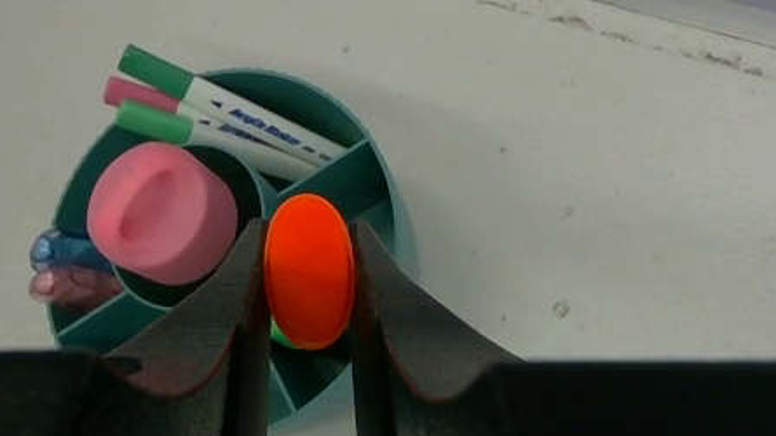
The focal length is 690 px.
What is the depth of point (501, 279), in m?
0.33
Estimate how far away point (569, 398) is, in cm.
3.3
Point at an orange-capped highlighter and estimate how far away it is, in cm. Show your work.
Location: (307, 264)
Opposite edges: (308, 194), (308, 347)
Span in the image = 347 − 194 = 153 px
Real span ≈ 2.8 cm
Depth = focal length × real span / span in the image = 690 × 2.8 / 153 = 12.6 cm
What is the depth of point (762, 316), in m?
0.29
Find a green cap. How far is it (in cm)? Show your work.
Location: (140, 65)
Opposite edges: (122, 55), (188, 88)
Span in the image = √((188 − 122)² + (88 − 55)²) = 74 px
Real span ≈ 2.9 cm
Depth = focal length × real span / span in the image = 690 × 2.9 / 74 = 27.0 cm
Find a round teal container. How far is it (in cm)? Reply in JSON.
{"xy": [358, 182], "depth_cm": 27.8}
